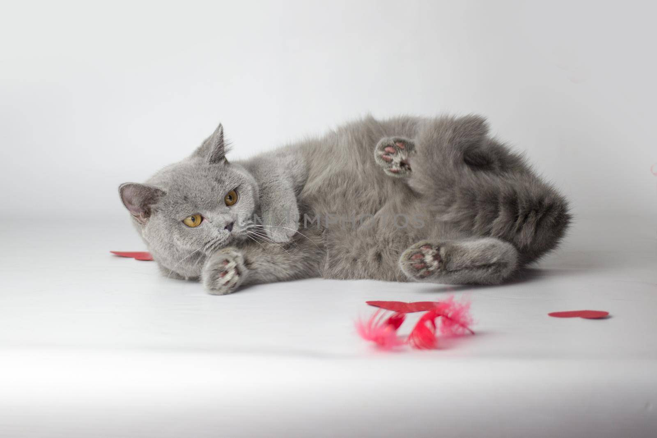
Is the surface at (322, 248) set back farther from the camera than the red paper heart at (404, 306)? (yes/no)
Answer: Yes.
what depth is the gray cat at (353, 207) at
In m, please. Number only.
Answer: 0.992
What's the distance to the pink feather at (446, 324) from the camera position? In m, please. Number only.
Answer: 0.794
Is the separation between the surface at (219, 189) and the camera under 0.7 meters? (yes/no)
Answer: No.
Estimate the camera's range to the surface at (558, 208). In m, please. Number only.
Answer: 0.934
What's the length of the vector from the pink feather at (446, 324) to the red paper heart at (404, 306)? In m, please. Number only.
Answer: 0.075
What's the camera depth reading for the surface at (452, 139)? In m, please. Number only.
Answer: 0.928
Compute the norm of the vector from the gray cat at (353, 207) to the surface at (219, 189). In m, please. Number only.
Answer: 0.149
